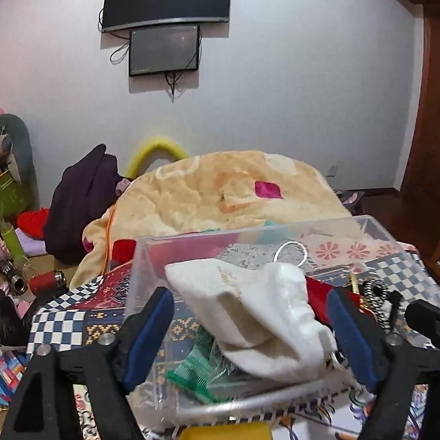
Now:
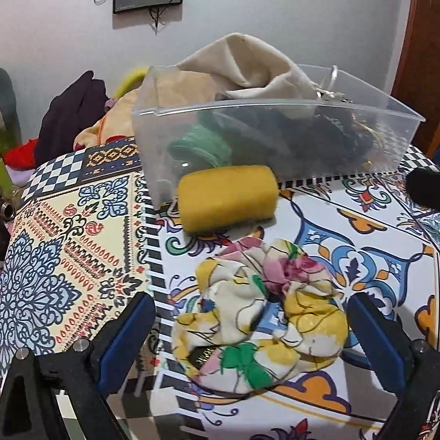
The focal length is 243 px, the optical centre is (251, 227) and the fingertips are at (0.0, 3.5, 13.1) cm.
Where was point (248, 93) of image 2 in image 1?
[249, 363]
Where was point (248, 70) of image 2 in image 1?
[247, 328]
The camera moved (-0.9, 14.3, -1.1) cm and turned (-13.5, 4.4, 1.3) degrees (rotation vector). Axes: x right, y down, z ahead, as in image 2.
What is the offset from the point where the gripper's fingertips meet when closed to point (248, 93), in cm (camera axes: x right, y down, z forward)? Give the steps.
Match in image 1: (249, 363)
Lens distortion: too large to triangulate
Estimated depth ≈ 15.2 cm
Right of the camera ≈ -0.2 cm
Down from the camera ≈ -9.3 cm
From the fingertips = (right, down, depth) - fingertips = (-0.2, -9.3, 15.2) - (0.0, 3.5, 13.1) = (-0.2, -12.8, 2.1) cm
If I closed now, would that point be between the fingertips? no
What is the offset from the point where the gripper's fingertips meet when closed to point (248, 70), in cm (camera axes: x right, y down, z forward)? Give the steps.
Match in image 1: (247, 328)
Lens distortion: too large to triangulate
Estimated depth ≈ 15.3 cm
Right of the camera ≈ -0.2 cm
Down from the camera ≈ -11.6 cm
From the fingertips = (right, down, depth) - fingertips = (-0.2, -11.6, 15.3) - (0.0, 3.5, 13.1) = (-0.2, -15.1, 2.2) cm
If I closed now, would that point be between the fingertips? no
